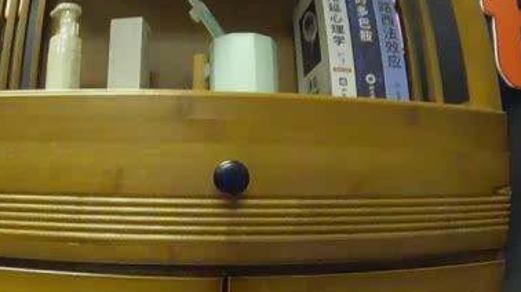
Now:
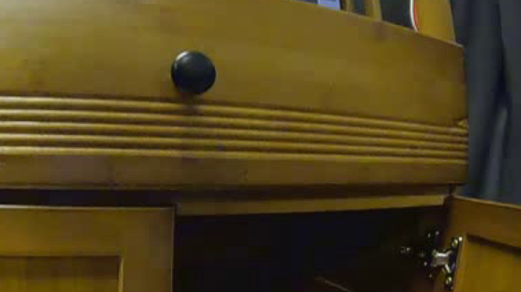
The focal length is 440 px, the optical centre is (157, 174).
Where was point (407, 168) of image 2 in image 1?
[438, 239]
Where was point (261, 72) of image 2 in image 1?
[295, 168]
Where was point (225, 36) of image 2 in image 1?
[263, 140]
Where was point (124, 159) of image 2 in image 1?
[182, 242]
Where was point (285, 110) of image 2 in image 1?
[318, 198]
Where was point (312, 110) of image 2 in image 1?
[342, 196]
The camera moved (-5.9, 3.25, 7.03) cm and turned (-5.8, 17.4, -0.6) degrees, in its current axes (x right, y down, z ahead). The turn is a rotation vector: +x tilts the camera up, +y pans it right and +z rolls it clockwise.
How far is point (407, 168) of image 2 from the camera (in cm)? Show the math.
Match in image 1: (438, 239)
Lens distortion: too large to triangulate
Depth ~ 28.9 cm
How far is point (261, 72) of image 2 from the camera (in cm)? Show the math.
Match in image 1: (295, 168)
Lens distortion: too large to triangulate
Depth ~ 25.5 cm
